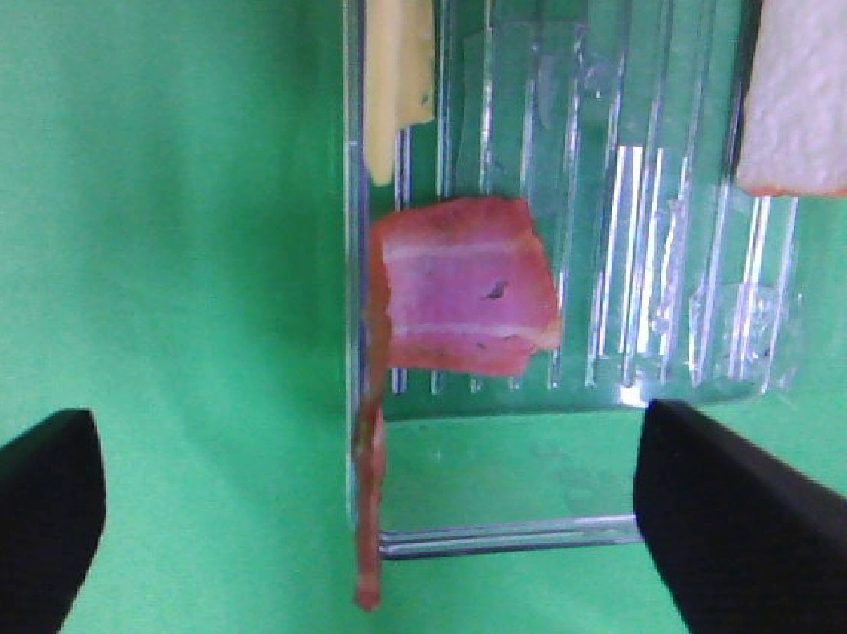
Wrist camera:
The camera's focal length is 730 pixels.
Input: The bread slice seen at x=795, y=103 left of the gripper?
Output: Nope.
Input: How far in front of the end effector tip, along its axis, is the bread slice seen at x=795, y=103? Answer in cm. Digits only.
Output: 7.2
